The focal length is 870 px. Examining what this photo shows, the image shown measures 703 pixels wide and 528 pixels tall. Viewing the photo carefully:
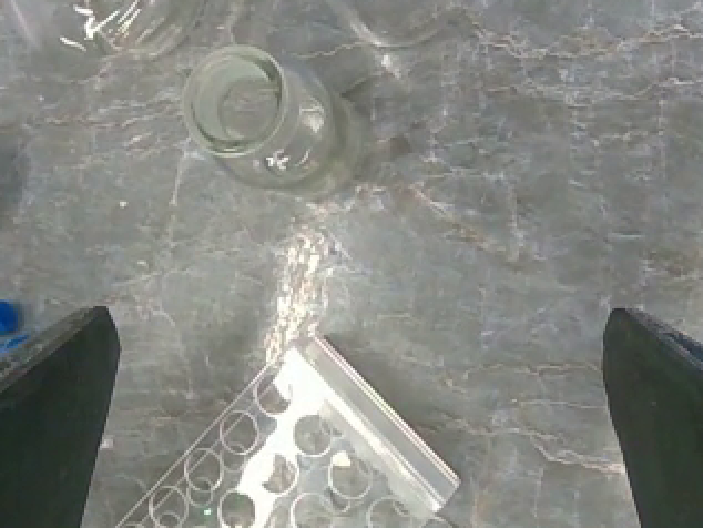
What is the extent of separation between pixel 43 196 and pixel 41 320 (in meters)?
0.052

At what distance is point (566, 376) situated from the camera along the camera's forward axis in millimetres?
309

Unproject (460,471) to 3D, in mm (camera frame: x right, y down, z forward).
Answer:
(39, 75, 318)

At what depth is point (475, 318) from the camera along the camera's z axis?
31.9 centimetres

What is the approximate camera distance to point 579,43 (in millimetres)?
313

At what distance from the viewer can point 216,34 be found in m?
0.351

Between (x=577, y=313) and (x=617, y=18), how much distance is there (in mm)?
109

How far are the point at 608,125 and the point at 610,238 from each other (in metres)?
0.041

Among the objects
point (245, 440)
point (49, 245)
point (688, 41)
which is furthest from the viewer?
point (49, 245)

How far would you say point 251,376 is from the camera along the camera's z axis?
1.118ft

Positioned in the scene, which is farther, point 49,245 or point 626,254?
point 49,245

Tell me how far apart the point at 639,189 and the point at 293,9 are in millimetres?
151

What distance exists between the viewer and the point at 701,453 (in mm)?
107

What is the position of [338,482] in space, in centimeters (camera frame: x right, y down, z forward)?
(-0.5, 8.1, 32.8)

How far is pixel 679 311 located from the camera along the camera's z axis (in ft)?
0.984

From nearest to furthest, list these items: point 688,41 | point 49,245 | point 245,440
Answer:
point 688,41, point 245,440, point 49,245

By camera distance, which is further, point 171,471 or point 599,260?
point 171,471

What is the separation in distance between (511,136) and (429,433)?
0.113 m

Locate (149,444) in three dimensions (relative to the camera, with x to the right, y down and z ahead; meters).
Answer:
(-0.080, 0.071, 0.350)

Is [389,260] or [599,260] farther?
[389,260]

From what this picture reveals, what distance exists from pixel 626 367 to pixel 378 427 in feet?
0.632

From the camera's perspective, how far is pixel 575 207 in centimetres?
31.1

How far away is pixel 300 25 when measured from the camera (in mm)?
342
